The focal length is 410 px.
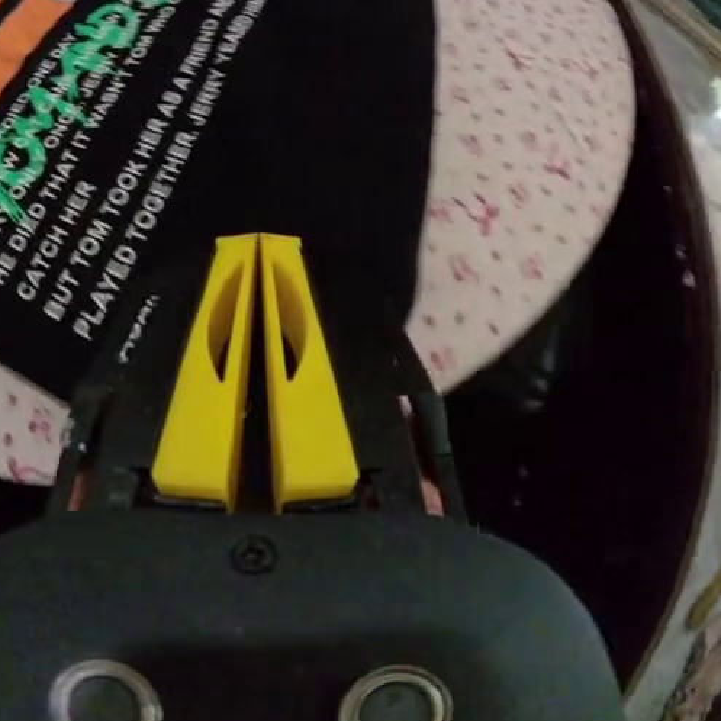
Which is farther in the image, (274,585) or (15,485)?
(15,485)

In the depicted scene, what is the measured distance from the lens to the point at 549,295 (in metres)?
0.271

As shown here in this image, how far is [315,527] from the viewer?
5.7 cm

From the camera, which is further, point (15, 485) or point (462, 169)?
point (462, 169)

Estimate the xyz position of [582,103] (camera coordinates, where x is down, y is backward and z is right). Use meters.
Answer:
(-0.212, -0.308, 0.223)

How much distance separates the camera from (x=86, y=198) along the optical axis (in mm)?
193

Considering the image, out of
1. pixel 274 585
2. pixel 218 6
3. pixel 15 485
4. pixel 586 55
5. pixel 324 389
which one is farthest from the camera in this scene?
pixel 586 55

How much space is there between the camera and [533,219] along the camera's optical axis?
0.274 meters

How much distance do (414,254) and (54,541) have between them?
0.752 feet

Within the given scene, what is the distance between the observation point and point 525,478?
0.858ft

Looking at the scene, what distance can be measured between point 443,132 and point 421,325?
14.1 cm

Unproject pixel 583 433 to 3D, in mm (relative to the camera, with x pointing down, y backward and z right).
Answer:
(57, -275, 156)

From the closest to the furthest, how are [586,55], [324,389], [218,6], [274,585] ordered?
[274,585] < [324,389] < [218,6] < [586,55]

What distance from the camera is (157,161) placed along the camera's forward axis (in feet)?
0.676

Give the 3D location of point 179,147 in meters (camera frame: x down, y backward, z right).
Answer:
(-0.131, -0.210, -0.111)

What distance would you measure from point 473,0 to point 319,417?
432 millimetres

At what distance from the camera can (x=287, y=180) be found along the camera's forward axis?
0.225 m

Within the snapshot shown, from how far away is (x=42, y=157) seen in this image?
0.184 meters

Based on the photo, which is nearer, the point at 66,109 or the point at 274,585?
the point at 274,585

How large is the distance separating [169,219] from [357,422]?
0.193 metres

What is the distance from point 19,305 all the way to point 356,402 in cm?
22.0

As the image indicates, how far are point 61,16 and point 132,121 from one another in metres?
0.158

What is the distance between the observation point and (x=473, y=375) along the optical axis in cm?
25.3
